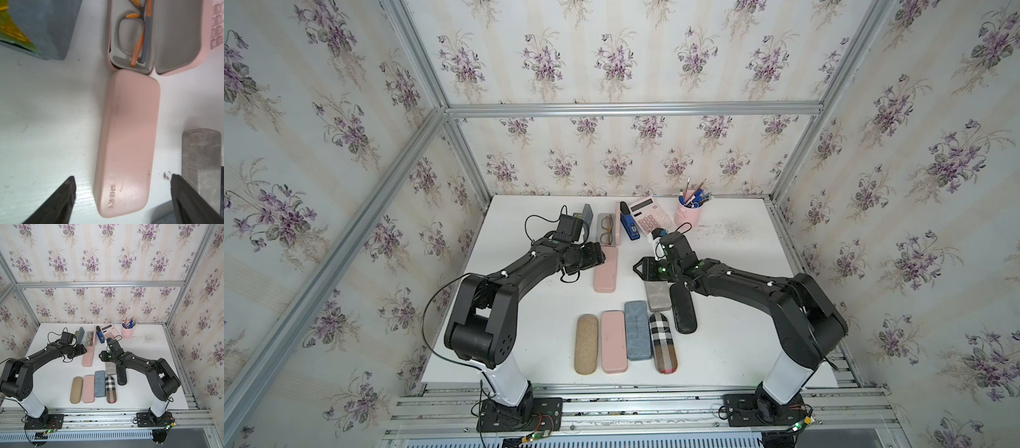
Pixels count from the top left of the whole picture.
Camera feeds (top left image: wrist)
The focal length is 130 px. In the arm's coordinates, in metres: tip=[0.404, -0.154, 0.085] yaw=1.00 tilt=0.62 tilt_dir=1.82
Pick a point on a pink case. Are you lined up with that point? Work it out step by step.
Pink case: at (128, 143)
Where the gripper would land if lowered vertically: (106, 157)
Error right in the image ≈ 0.028 m
Error up in the image ≈ 0.011 m
Image right, in the arm's axes = (cos(yaw), sin(yaw)) = (cos(1.00), sin(1.00)) = (0.540, 0.841)
Image up, in the arm's axes = (-sin(yaw), cos(yaw)) = (-0.841, 0.540)
Move = error right * image right + error up * image up = 0.028 * (0.540, 0.841) + 0.011 * (-0.841, 0.540) = (0.006, 0.029) m
New position = tip + move = (0.404, -0.154) + (0.006, 0.029) = (0.410, -0.125) m
Length of the move = sqrt(0.006^2 + 0.029^2) = 0.030 m
Lined up (within 0.02 m)? 0.030 >= 0.02, so no
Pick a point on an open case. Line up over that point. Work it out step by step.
Open case: at (177, 34)
Where the gripper would land if lowered vertically: (106, 157)
Error right in the image ≈ 0.082 m
Error up in the image ≈ 0.135 m
Image right, in the arm's axes = (cos(yaw), sin(yaw)) = (cos(1.00), sin(1.00)) = (0.540, 0.841)
Image up, in the arm's axes = (-sin(yaw), cos(yaw)) = (-0.841, 0.540)
Move = error right * image right + error up * image up = 0.082 * (0.540, 0.841) + 0.135 * (-0.841, 0.540) = (-0.069, 0.142) m
New position = tip + move = (0.404, -0.154) + (-0.069, 0.142) = (0.335, -0.012) m
Length of the move = sqrt((-0.069)^2 + 0.142^2) = 0.158 m
Lined up before moving (within 0.02 m)? 0.158 >= 0.02, so no
